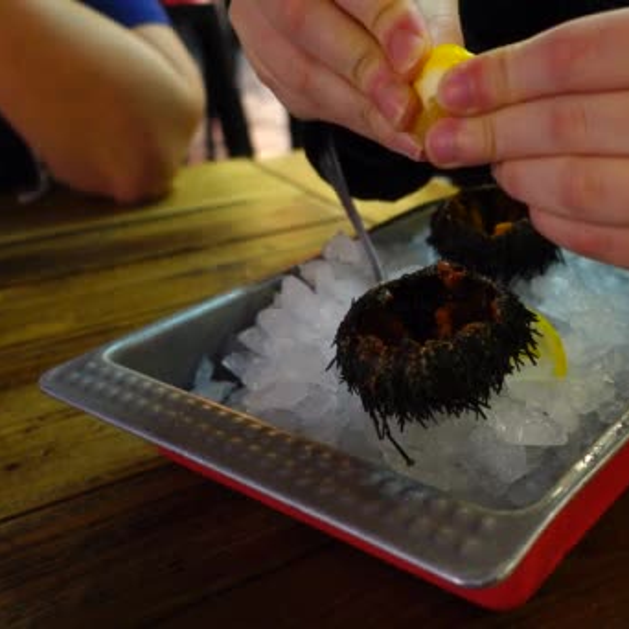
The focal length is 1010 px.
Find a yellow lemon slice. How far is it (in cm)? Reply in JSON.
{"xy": [433, 83], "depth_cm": 39.4}
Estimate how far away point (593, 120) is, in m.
0.36
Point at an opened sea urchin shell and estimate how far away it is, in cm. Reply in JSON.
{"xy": [433, 346], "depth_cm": 39.3}
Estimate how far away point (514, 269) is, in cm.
52.4
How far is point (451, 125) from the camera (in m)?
0.39
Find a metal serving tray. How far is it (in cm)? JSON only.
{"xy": [361, 486], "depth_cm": 36.1}
